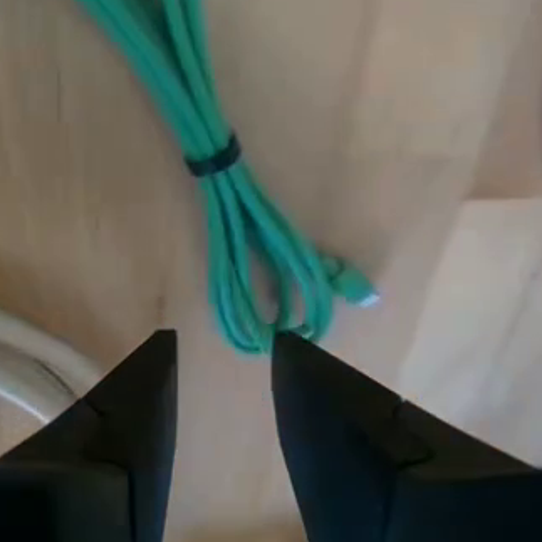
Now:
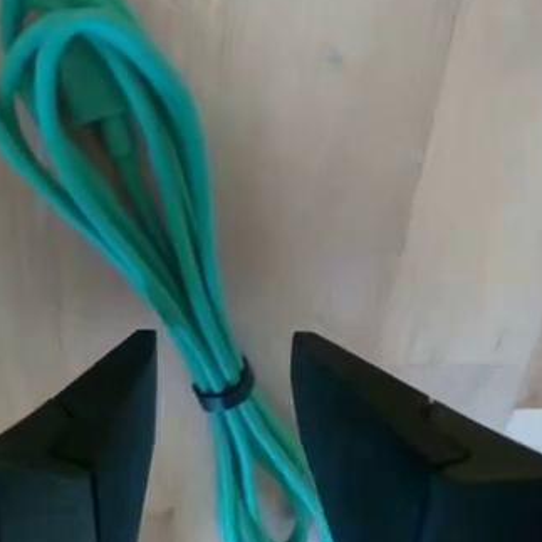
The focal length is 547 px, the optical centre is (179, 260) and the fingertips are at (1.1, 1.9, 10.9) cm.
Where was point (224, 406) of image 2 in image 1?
[214, 168]
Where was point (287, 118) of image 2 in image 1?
out of view
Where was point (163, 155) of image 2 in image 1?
out of view
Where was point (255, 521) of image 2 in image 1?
[248, 293]
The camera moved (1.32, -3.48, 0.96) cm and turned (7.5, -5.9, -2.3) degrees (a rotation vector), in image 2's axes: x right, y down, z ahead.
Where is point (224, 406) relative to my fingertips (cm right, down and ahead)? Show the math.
Same point in image 1: (214, 168)
Lens distortion: small
With the camera's turn undone = (214, 168) rotated by (-7.5, 5.9, 2.3) degrees = (273, 242)
Shift in y = 242 - 406 = -164 px
Pixels from centre = 242 - 260 = -18 px
Depth = (focal length * move down - pixels from centre * move ahead) / shift = (547 * (-3.48) - (-18) * 0.96) / (-164) = (-1903.56 - (-17.28)) / (-164) = -1886.28 / (-164) = 11.5 cm
Right of the camera = (x - centre x) * depth / focal length = (224 - 179) * 11.5 / 547 = 0.9 cm
Down from the camera = (y - centre y) * depth / focal length = (406 - 260) * 11.5 / 547 = 3.1 cm
From the fingertips = (right, down, depth) - fingertips = (0.9, 3.1, 11.5) - (1.1, 1.9, 10.9) = (-0.2, 1.2, 0.6) cm
Is that point where the fingertips would close? maybe
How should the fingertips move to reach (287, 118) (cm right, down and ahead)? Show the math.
Same point in image 1: out of view, so can't triangulate
Depth by eye: about 11.1 cm
Right of the camera = (x - centre x) * depth / focal length = (287 - 179) * 11.1 / 547 = 2.2 cm
Down from the camera = (y - centre y) * depth / focal length = (118 - 260) * 11.1 / 547 = -2.9 cm
From the fingertips = (right, down, depth) - fingertips = (2.2, -2.9, 11.1) - (1.1, 1.9, 10.9) = (1.1, -4.8, 0.2) cm
Is that point where the fingertips would close? no
